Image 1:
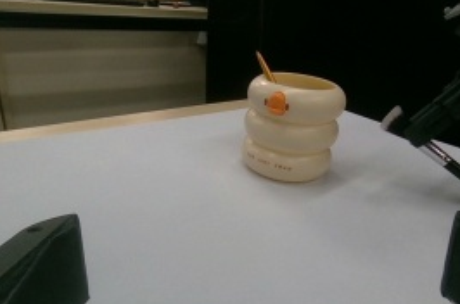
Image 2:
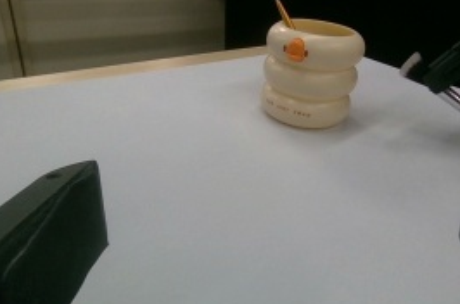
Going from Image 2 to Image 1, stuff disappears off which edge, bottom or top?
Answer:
Bottom
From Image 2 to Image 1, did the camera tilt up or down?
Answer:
Up
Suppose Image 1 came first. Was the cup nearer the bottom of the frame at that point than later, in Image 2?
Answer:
Yes
